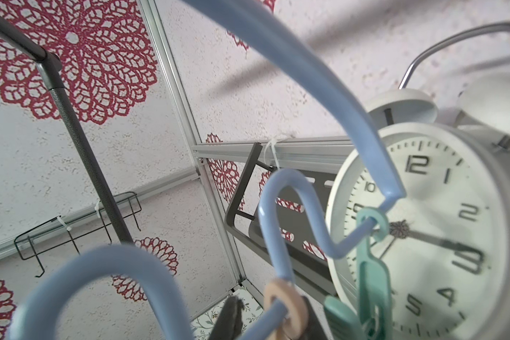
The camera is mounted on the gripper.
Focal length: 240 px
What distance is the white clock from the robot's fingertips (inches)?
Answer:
approx. 3.2 inches
